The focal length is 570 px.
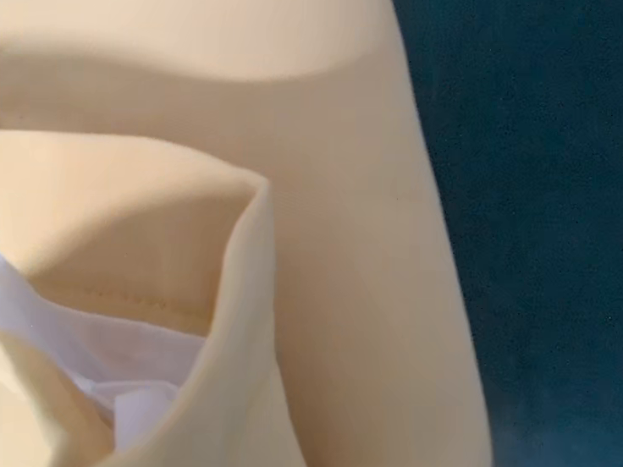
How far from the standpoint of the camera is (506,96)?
0.154m

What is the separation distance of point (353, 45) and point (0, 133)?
0.343ft

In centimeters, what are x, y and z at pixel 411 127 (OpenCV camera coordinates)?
(2.3, -2.5, 15.5)

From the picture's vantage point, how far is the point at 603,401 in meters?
0.152

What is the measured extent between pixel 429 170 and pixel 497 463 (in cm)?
6.8

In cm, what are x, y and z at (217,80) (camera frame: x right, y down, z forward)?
(-2.6, -3.9, 15.5)

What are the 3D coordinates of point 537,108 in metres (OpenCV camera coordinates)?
(0.050, -0.028, 0.154)

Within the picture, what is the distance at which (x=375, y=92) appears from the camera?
156mm

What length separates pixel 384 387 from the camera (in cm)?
15.5

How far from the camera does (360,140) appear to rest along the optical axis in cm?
15.6

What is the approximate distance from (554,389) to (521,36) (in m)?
0.078

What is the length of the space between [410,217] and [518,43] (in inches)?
1.79

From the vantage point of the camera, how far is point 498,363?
154mm

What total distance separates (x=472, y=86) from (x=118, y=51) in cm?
9.4

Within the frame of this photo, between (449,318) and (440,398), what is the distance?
0.061 ft

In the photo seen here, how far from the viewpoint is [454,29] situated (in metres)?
0.156

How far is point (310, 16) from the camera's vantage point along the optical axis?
0.155m

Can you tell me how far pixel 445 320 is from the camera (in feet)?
0.508
